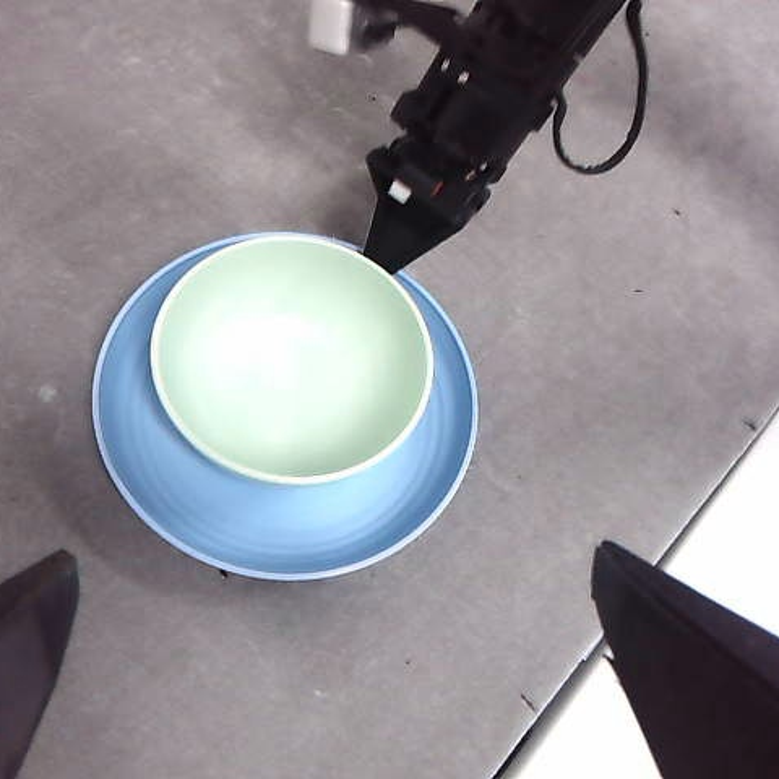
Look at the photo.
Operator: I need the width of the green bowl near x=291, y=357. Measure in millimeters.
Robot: Somewhere near 141mm.
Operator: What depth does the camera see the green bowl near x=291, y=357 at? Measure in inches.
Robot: That's 16.1in.
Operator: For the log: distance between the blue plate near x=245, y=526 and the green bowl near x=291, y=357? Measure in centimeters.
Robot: Estimated: 9.9cm.
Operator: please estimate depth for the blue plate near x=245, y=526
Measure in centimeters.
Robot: That's 36.2cm.
